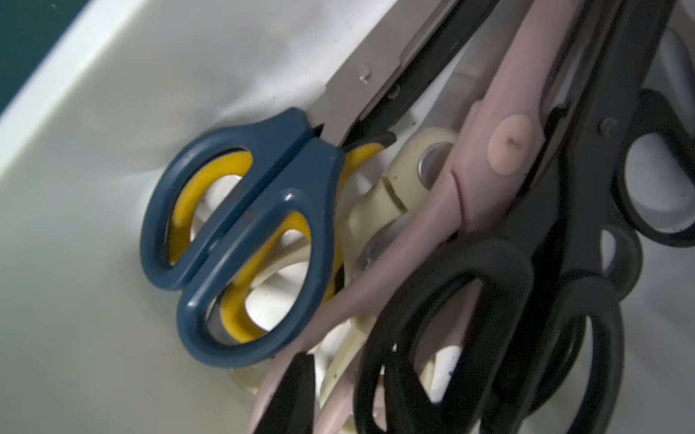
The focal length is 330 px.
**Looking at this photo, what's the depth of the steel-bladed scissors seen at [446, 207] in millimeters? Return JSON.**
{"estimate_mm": 92}

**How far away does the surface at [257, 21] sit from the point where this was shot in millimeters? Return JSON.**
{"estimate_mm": 80}

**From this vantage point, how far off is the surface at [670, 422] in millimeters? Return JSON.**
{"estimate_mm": 94}

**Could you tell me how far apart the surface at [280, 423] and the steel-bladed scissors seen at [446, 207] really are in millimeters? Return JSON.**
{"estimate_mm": 63}

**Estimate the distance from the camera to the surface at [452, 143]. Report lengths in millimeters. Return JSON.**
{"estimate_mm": 101}

